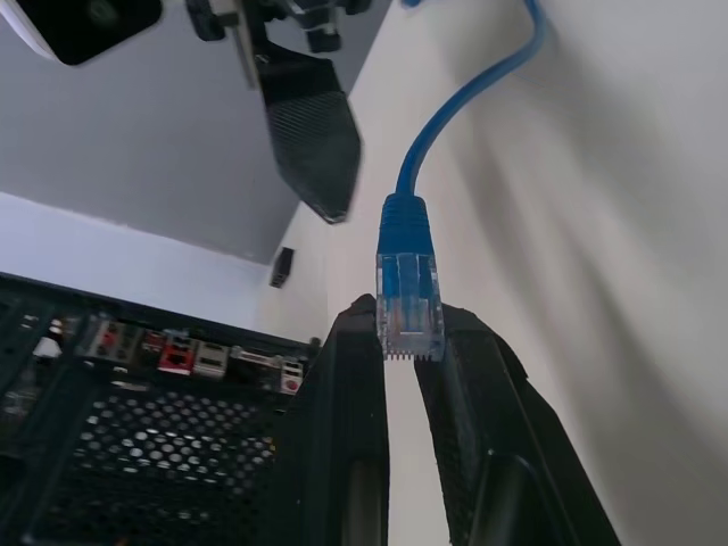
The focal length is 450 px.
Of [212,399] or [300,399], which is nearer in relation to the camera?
[300,399]

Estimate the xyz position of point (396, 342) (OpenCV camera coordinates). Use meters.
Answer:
(0.005, 0.011, 0.073)

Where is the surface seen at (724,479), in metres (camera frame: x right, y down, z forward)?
(0.084, 0.048, 0.103)

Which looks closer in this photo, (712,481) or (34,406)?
(712,481)

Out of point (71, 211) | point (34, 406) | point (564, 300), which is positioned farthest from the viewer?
point (71, 211)

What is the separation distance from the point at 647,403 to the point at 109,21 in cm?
20.9

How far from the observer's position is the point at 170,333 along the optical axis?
0.31m

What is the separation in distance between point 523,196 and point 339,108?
110 mm

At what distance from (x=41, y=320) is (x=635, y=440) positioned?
0.31 m

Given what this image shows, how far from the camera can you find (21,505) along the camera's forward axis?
0.19 m

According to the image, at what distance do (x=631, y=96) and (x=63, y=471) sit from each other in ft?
0.95

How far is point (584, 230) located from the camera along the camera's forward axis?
0.16 m

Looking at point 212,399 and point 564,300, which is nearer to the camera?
point 564,300

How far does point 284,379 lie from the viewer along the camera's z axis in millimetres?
315

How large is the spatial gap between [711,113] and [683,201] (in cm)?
2.8

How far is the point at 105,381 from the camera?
0.844 feet

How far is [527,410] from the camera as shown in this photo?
0.07m

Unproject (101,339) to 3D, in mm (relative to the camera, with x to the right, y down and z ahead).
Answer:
(-164, 41, 278)

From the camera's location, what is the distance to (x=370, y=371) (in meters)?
0.07

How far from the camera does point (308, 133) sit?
116mm

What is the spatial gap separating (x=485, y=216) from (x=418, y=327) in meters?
0.16

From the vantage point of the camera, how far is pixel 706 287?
0.12 m

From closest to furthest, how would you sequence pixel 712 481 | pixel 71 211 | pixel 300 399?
pixel 300 399, pixel 712 481, pixel 71 211
